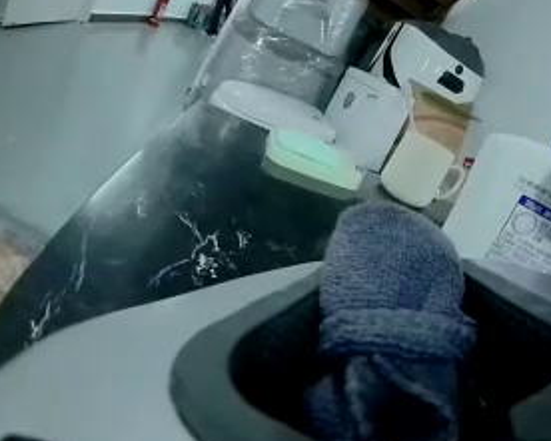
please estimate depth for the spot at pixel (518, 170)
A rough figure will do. 4 inches
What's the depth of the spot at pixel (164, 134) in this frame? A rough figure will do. 12 inches
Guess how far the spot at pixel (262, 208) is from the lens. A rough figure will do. 11 inches
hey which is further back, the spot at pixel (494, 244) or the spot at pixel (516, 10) the spot at pixel (516, 10)
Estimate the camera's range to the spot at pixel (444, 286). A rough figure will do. 3 inches
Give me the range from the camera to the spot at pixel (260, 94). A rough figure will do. 43 inches
